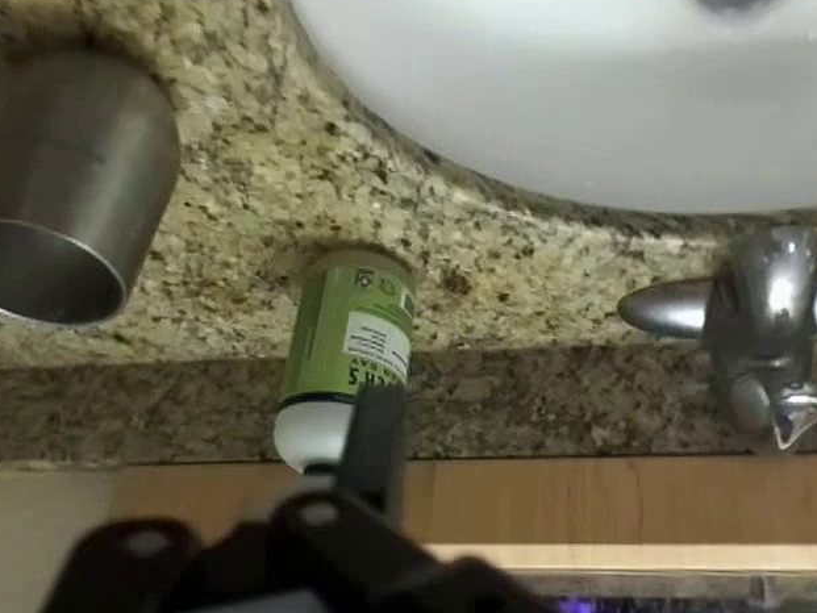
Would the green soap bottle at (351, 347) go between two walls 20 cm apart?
yes
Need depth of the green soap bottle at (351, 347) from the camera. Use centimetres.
52.4 cm
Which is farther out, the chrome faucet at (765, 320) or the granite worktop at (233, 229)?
the granite worktop
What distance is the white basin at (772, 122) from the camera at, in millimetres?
491 mm
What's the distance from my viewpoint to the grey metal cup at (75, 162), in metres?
0.400 m
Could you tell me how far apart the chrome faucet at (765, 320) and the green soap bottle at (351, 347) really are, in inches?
8.5 in
